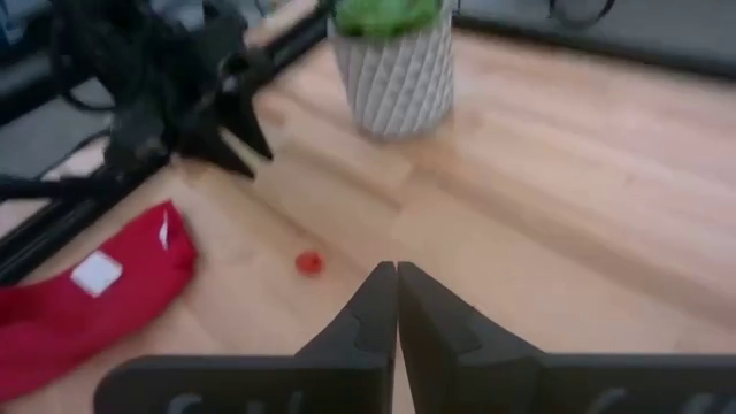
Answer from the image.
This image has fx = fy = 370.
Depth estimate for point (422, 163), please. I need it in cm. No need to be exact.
42 cm
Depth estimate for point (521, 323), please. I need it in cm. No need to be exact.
30 cm
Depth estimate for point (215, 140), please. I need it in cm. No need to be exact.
33 cm
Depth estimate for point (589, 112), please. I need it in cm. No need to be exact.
41 cm
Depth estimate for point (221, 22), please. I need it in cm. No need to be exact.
29 cm
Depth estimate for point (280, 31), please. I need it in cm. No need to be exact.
67 cm
